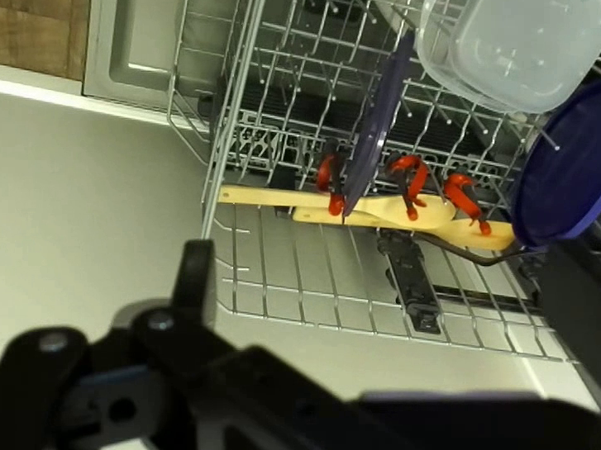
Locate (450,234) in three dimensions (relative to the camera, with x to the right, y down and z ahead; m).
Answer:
(0.181, 0.011, 0.748)

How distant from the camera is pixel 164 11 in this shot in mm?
944

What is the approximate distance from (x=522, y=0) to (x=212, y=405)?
0.547 metres

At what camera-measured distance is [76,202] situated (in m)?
0.864

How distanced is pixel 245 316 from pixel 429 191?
25.9 cm

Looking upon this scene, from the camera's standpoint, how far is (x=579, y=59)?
0.572m

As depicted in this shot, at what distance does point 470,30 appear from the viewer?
0.550 m

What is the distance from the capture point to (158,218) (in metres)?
0.886

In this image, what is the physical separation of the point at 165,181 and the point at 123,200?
9.1cm

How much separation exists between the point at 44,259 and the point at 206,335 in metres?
0.713

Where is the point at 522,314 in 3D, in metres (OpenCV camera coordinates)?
(0.272, 0.109, 0.764)

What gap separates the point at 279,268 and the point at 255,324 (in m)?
0.085

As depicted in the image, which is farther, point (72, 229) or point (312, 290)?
point (72, 229)

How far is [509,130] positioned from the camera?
2.498 feet

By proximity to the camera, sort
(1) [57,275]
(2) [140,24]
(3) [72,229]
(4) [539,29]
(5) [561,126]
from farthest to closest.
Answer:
1. (2) [140,24]
2. (3) [72,229]
3. (1) [57,275]
4. (5) [561,126]
5. (4) [539,29]

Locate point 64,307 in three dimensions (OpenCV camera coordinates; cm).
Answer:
(-27.7, 9.7, 70.0)

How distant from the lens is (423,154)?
749 mm

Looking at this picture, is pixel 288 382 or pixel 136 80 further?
pixel 136 80

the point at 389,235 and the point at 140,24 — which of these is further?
the point at 140,24

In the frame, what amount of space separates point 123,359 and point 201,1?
0.917 meters

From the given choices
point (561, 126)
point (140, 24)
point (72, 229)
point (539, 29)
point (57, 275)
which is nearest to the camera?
point (539, 29)

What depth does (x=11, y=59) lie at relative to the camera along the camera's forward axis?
1.135m

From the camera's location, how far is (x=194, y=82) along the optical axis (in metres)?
1.016
